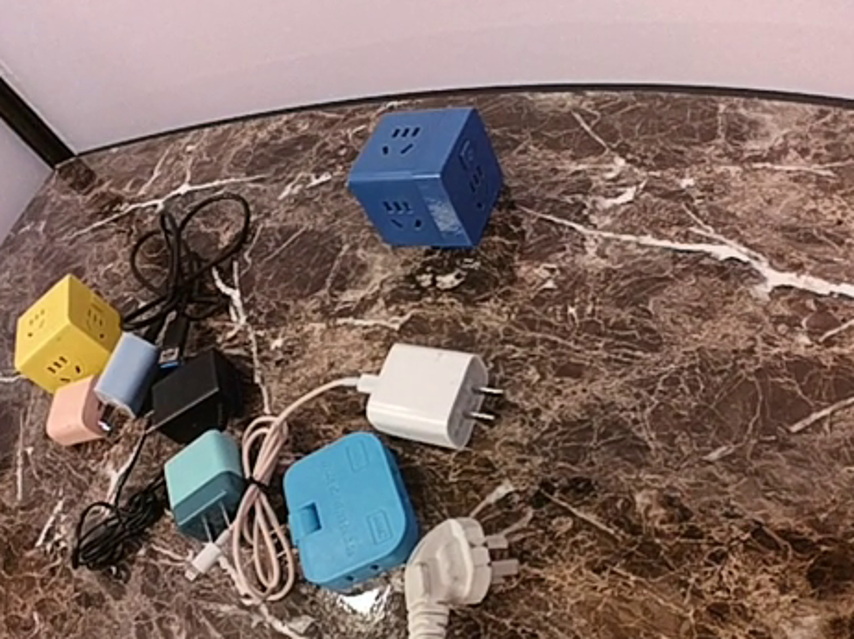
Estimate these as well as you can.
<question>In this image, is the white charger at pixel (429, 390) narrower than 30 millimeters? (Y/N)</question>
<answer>N</answer>
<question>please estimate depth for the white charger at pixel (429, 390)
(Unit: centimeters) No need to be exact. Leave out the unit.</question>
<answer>28</answer>
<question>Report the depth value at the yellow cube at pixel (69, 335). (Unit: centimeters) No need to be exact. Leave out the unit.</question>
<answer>38</answer>
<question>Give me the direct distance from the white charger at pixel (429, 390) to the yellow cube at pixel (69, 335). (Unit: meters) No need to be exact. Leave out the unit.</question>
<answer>0.27</answer>
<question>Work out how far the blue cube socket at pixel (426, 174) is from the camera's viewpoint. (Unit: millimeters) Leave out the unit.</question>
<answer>302</answer>
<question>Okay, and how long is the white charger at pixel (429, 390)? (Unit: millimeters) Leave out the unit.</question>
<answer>63</answer>
